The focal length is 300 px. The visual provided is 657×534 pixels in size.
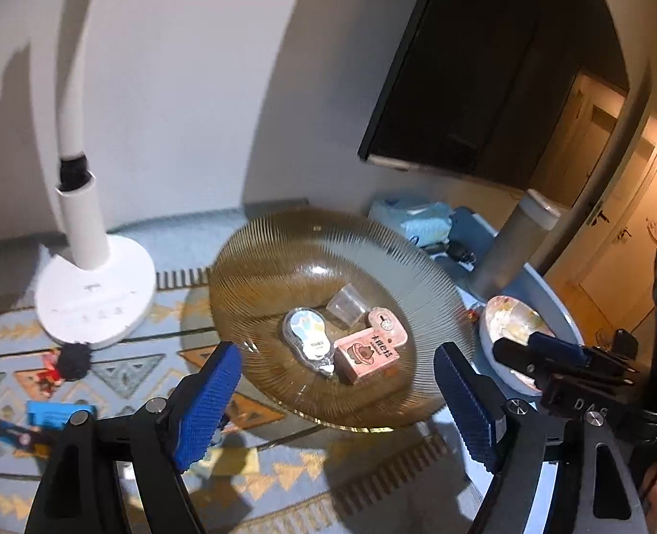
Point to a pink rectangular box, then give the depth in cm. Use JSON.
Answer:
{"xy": [365, 359], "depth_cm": 28.4}

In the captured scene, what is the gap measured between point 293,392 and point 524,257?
390 mm

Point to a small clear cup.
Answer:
[348, 304]

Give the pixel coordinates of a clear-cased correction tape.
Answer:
(308, 337)

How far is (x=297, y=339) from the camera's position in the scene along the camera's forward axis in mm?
290

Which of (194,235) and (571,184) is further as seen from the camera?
(571,184)

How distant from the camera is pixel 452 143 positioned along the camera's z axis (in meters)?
0.334

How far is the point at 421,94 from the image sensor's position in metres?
0.266

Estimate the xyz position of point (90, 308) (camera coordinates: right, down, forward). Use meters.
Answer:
(-0.241, 0.042, 0.226)

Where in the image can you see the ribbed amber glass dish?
(260, 258)

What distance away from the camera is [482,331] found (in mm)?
368

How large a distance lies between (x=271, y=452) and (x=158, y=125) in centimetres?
34.9

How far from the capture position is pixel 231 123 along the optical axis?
1.008ft

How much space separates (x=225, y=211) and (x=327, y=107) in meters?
0.197

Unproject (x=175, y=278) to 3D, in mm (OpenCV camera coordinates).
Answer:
(-176, 13, 310)

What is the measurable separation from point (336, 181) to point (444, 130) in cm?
18.4

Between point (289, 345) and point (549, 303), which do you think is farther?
point (549, 303)

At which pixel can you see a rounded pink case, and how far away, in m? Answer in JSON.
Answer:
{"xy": [389, 328], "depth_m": 0.333}

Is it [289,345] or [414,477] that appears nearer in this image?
[414,477]

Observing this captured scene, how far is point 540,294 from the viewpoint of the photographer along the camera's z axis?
0.416m

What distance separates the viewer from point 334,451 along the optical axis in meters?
0.227

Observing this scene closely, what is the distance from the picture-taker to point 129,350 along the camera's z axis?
9.09 inches
